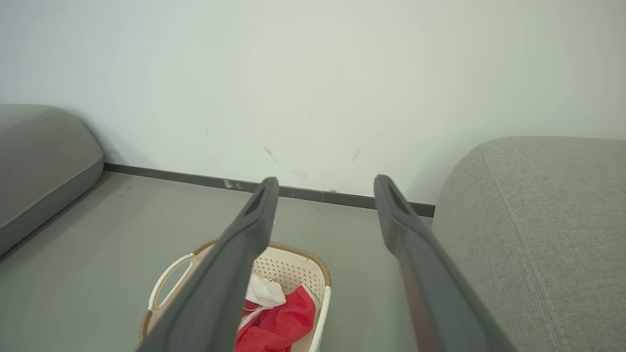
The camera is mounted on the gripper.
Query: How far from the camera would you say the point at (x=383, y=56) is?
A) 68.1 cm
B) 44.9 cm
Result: B) 44.9 cm
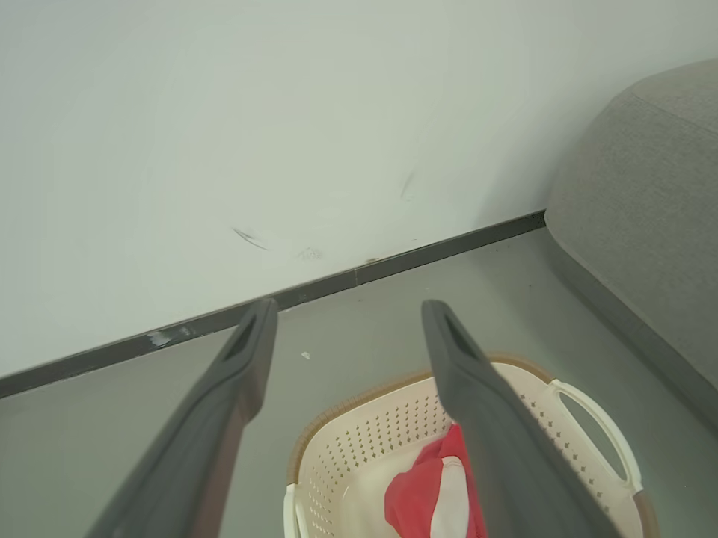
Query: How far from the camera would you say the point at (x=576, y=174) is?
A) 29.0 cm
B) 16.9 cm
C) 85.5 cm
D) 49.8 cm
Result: D) 49.8 cm
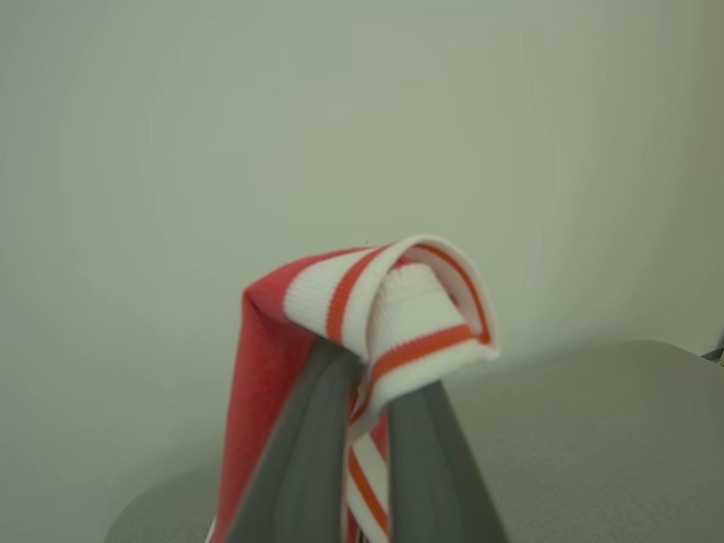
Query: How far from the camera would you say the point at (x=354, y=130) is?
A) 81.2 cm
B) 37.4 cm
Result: B) 37.4 cm
